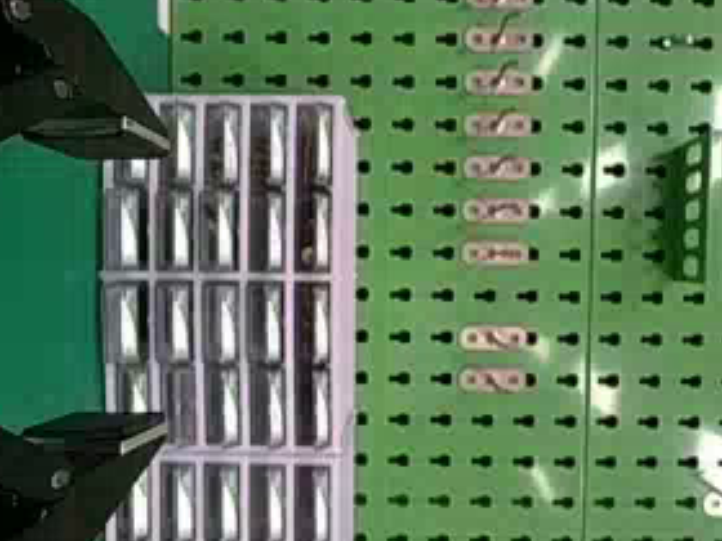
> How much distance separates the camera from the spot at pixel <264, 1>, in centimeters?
Its depth is about 69.6 cm.
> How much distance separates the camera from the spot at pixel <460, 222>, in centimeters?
Its depth is about 67.5 cm.
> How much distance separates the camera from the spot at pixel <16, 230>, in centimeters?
Its depth is about 43.6 cm.
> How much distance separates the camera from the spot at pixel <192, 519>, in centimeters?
Its depth is about 53.6 cm.
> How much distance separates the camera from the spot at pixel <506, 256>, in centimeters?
Its depth is about 66.7 cm.
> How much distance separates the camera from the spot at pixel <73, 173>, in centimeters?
Its depth is about 50.5 cm.
